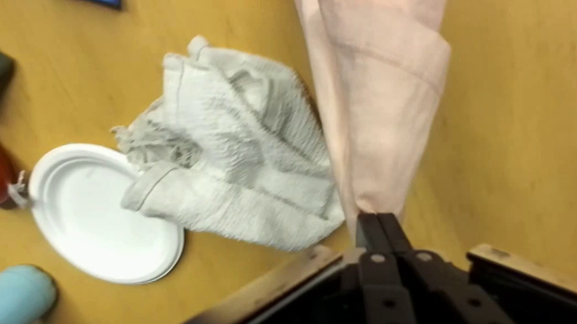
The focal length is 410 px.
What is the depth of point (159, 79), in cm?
37.4
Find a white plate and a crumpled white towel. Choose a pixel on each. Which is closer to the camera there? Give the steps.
White plate: pixel (96, 222), depth: about 45.2 cm
Crumpled white towel: pixel (237, 155), depth: about 33.8 cm
Depths: 33.8 < 45.2
Closer to the camera: crumpled white towel
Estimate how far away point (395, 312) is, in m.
0.094
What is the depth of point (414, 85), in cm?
16.8
